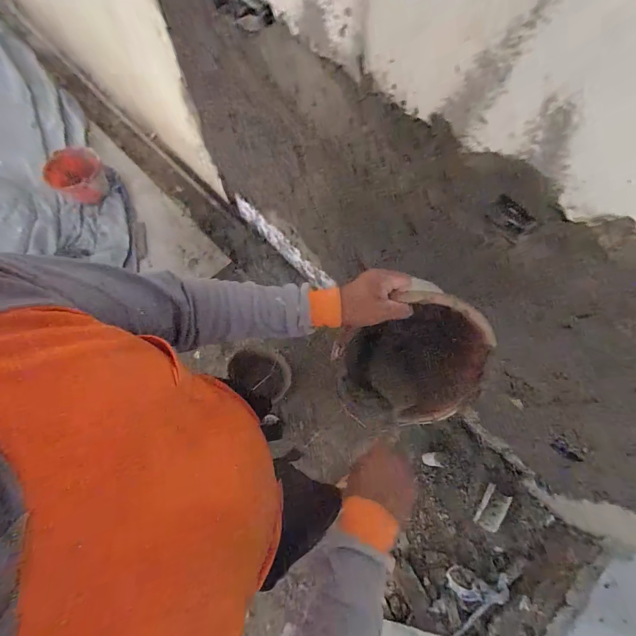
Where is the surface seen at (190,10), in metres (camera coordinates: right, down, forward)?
(-0.282, -0.677, 0.747)

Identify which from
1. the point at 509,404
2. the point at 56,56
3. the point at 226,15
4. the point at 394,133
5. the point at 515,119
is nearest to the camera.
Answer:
the point at 515,119

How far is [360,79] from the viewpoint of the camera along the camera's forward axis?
0.575 meters

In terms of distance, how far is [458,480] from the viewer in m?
1.242

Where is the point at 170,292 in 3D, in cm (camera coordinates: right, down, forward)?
(-16.7, -2.9, 38.3)

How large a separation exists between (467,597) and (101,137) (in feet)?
7.774

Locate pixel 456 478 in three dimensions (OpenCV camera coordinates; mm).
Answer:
(507, 589, 1244)

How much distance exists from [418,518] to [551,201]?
1164 mm

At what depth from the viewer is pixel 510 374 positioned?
80.5cm

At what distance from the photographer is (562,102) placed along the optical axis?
0.389 metres

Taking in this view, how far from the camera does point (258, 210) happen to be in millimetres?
1378

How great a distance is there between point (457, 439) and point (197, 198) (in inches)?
59.51

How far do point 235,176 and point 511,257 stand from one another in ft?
3.551

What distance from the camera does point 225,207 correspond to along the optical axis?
1.523m

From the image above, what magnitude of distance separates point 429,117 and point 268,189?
0.794 metres

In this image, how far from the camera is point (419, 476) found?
1.278 m

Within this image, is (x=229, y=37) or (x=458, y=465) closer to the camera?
(x=229, y=37)

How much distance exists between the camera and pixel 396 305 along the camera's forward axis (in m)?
0.452

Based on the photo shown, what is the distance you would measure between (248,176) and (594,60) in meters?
1.090

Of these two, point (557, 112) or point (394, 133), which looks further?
point (394, 133)

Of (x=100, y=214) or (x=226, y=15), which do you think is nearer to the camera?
(x=226, y=15)

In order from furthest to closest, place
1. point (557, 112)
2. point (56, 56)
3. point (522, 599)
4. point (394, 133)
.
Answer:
point (56, 56) → point (522, 599) → point (394, 133) → point (557, 112)

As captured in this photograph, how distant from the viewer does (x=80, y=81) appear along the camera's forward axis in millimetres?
1732
